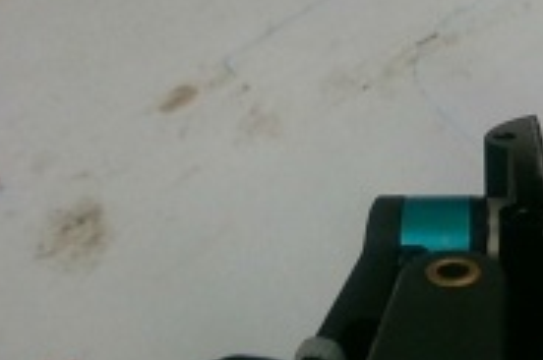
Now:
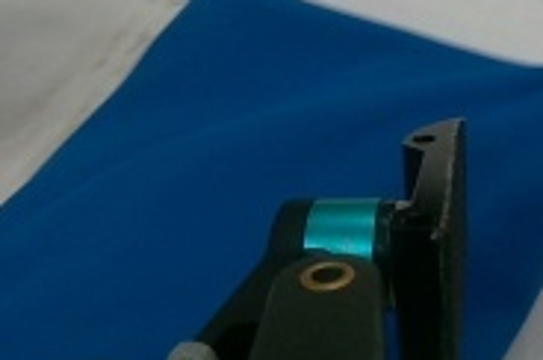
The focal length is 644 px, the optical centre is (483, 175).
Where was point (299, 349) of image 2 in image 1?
on the gripper
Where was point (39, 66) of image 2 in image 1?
out of view
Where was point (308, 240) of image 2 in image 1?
on the gripper
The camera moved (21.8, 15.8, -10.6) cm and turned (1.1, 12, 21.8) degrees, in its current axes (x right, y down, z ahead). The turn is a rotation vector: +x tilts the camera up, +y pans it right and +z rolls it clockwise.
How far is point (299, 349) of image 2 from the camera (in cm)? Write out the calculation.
Match in image 1: it moves with the camera, so can't triangulate
Depth ≈ 6.2 cm
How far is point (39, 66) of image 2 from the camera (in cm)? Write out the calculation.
Match in image 1: out of view, so can't triangulate
Depth ≈ 24.2 cm
